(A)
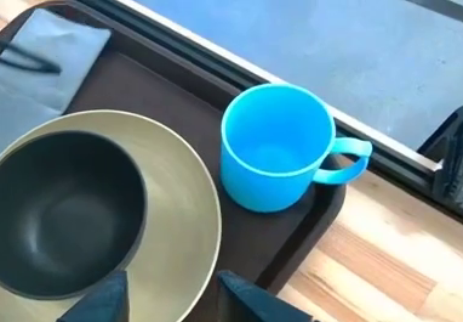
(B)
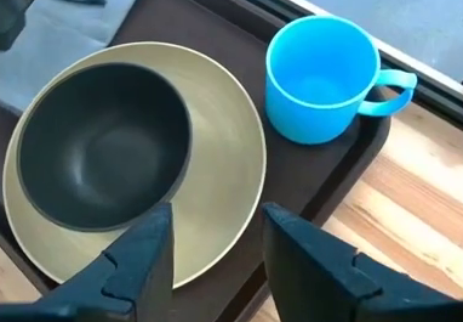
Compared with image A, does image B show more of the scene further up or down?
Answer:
down
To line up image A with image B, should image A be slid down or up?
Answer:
up
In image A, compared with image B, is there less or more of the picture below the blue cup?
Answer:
less
